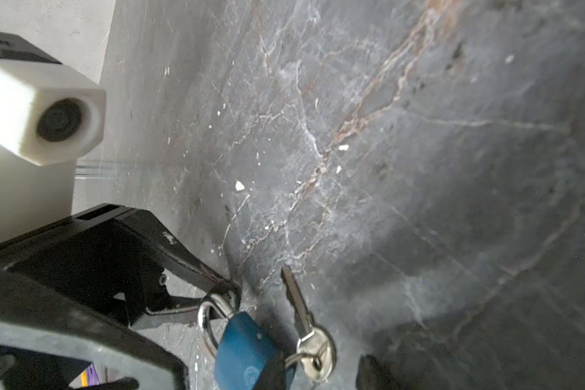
[request] Gripper needs to line up with the padlock. Right or left?
[reply] left
[request] In this gripper-camera shot, is the key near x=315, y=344 positioned more than 1 centimeter from the fingertips, measured point to point?
[reply] yes
